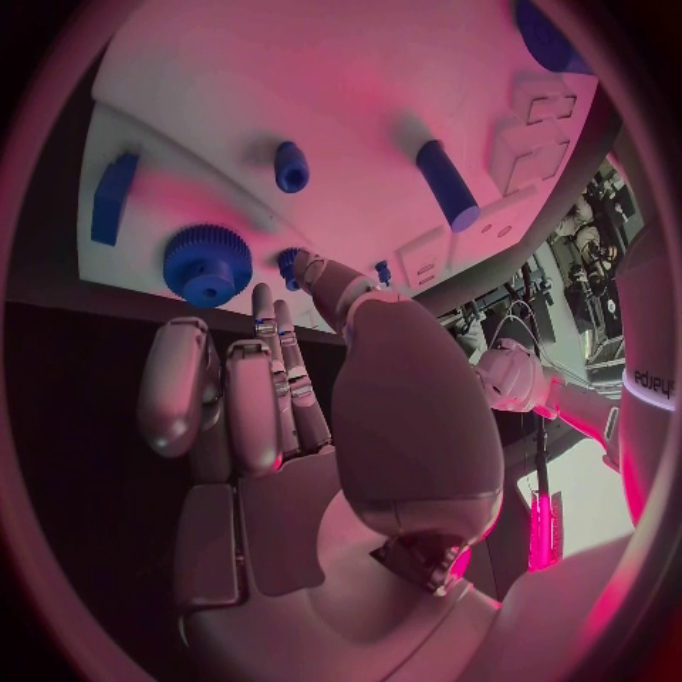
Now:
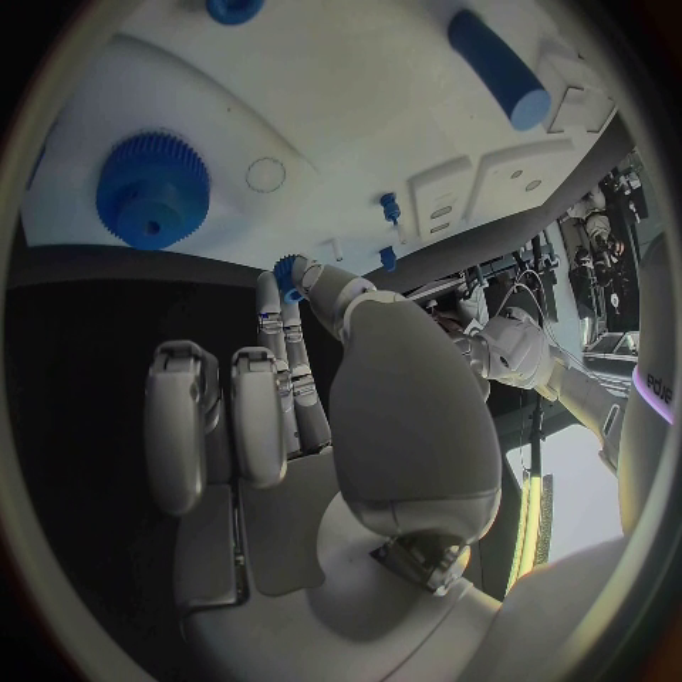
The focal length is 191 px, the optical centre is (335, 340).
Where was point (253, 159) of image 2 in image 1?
[284, 247]
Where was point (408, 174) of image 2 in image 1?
[395, 246]
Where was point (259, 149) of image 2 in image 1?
[288, 241]
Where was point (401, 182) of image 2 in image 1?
[390, 253]
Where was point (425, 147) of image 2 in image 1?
[407, 227]
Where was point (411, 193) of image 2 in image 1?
[399, 260]
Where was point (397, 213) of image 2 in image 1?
[388, 276]
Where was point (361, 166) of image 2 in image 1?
[360, 247]
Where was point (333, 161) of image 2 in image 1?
[339, 245]
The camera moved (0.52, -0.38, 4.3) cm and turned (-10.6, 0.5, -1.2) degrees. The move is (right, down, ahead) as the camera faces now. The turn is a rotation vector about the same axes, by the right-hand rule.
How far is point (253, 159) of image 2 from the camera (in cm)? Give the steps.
Match in image 1: (284, 247)
Lens distortion: too large to triangulate
Depth by eye ≈ 8.0 cm
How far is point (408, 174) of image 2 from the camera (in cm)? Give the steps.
Match in image 1: (395, 246)
Lens distortion: too large to triangulate
Depth by eye ≈ 12.1 cm
